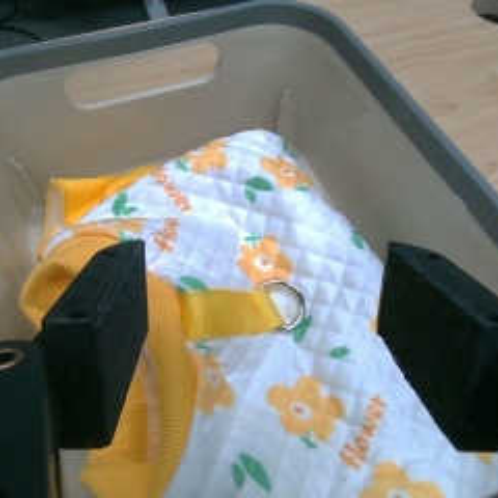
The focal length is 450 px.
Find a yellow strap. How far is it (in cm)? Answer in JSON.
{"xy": [223, 314], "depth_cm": 18.1}
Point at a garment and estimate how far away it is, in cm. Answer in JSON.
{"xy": [306, 422], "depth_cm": 17.4}
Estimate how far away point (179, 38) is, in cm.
22.4
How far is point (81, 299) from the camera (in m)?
0.078
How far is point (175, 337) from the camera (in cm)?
16.6
